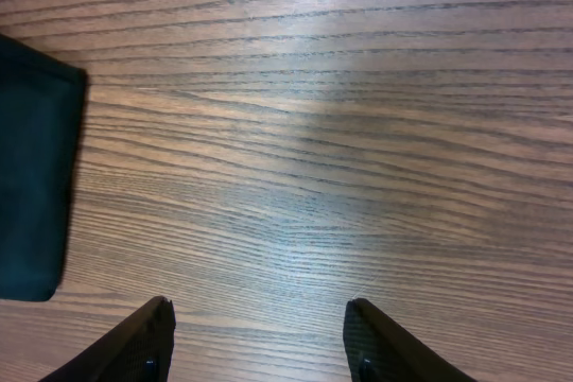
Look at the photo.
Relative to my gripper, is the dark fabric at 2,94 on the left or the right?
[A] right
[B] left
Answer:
B
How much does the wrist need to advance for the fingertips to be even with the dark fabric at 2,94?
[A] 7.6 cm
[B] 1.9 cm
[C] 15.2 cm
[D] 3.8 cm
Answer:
C
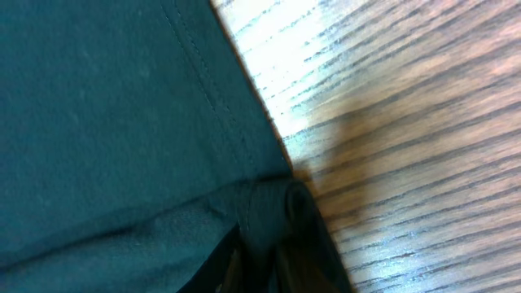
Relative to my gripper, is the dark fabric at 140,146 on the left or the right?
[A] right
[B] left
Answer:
B
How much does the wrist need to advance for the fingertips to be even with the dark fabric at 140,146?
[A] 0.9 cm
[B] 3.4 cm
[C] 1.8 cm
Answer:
B
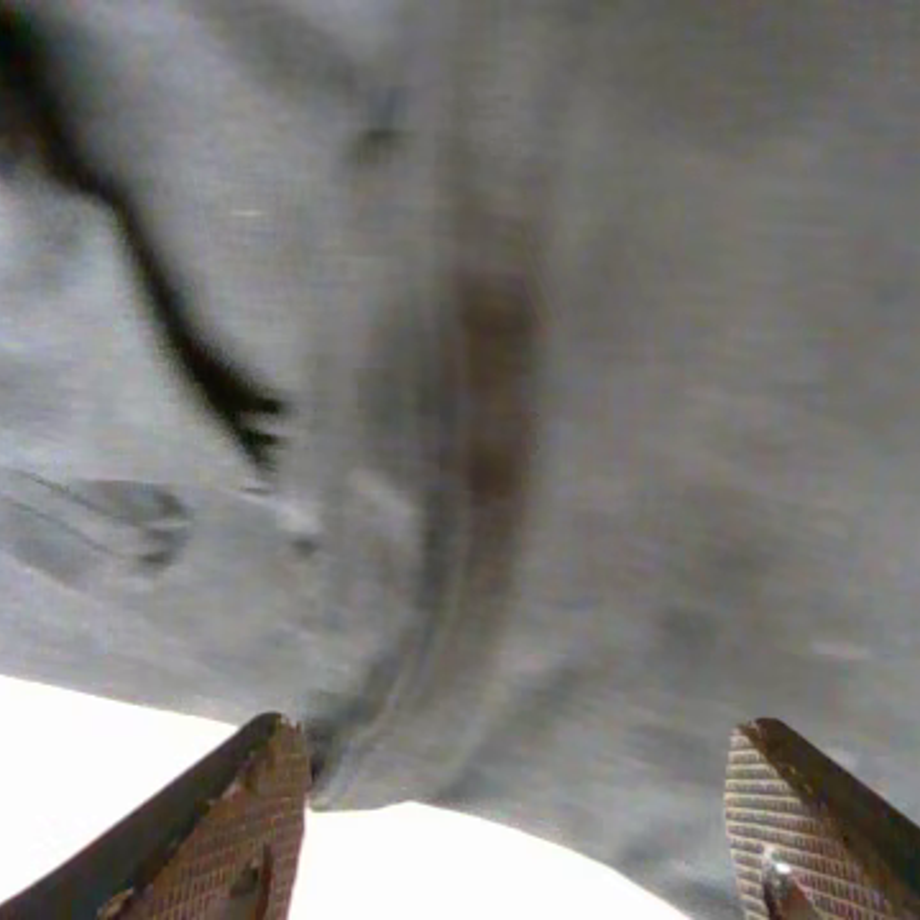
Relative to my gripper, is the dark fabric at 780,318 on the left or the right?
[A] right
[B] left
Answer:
A
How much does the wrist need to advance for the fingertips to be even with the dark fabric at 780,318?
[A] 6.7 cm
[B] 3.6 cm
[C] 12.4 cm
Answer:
A
